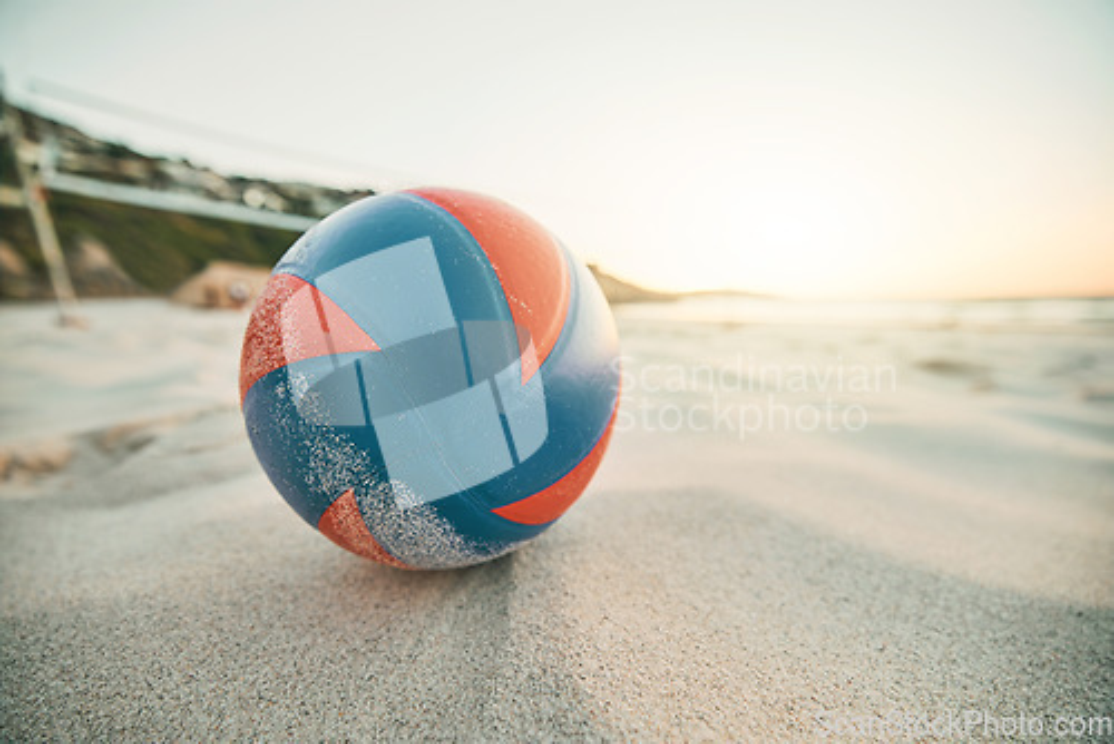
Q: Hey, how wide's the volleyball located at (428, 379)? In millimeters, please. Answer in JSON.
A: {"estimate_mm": 210}
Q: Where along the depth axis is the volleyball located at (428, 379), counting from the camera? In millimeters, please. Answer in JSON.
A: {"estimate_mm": 292}
